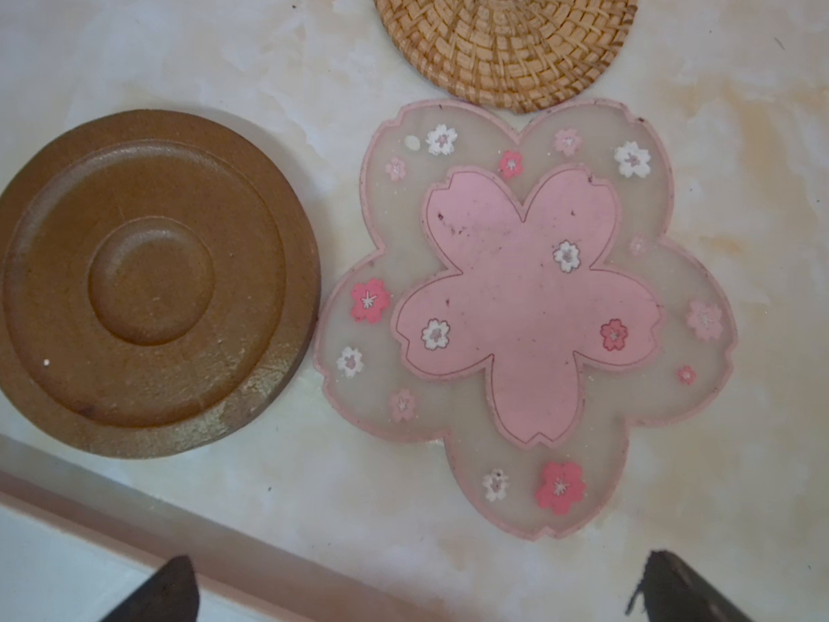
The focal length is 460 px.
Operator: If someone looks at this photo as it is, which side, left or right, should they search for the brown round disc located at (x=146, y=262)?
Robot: left
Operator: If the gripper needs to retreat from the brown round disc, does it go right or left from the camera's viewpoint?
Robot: right
